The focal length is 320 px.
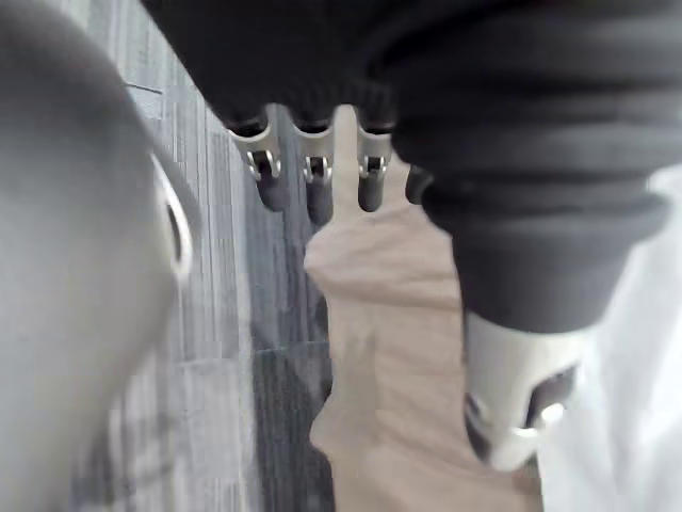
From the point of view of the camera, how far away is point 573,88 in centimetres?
4.5

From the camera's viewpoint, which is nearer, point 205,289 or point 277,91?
point 277,91

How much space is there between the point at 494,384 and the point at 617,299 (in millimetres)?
163

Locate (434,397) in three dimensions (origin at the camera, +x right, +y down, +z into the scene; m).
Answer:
(0.081, 0.127, 0.313)

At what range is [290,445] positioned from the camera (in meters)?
0.608

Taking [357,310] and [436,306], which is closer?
[436,306]

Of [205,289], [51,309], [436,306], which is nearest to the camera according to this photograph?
[51,309]

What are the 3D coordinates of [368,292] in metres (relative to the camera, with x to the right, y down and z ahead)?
(0.022, 0.033, 0.395)

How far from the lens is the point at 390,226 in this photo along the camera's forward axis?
0.386 meters

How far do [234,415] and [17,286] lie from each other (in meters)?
0.524

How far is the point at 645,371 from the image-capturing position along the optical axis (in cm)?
17.2

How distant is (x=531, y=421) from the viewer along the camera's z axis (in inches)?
2.97

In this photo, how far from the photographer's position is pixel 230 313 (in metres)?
0.596

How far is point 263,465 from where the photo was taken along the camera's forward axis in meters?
0.579

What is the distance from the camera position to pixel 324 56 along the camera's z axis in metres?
0.063

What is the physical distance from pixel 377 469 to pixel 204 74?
40.6 centimetres

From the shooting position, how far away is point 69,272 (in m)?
0.135

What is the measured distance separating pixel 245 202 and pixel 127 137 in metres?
0.509

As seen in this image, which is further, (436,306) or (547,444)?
(436,306)

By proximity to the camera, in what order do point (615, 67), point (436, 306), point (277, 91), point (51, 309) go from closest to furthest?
1. point (615, 67)
2. point (277, 91)
3. point (51, 309)
4. point (436, 306)

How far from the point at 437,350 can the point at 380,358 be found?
0.085m

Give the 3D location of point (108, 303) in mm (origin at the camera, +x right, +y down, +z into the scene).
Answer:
(-117, 18, 157)

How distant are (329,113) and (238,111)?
27 millimetres
